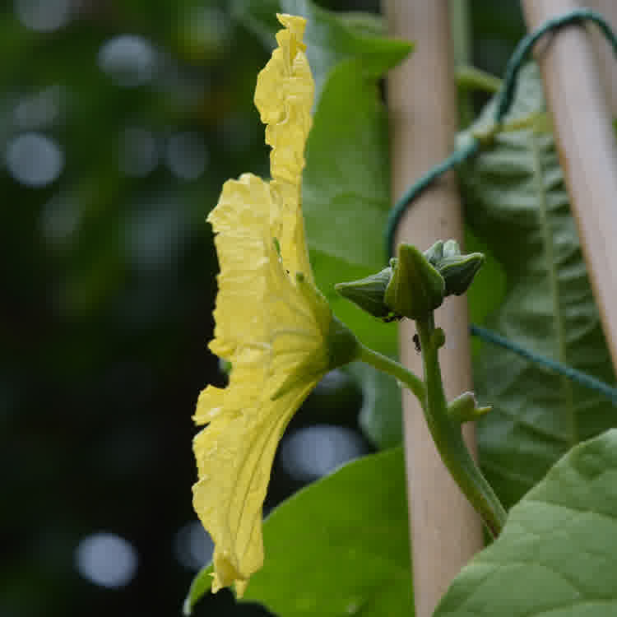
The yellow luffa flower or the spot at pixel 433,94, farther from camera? The spot at pixel 433,94
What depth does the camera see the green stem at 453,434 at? 21.2 centimetres
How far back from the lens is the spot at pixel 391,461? 28.0 centimetres
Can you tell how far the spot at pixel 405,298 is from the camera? 21.1 centimetres
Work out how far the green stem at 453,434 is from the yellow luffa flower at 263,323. 3.6 centimetres
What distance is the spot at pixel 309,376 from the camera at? 21.5 centimetres
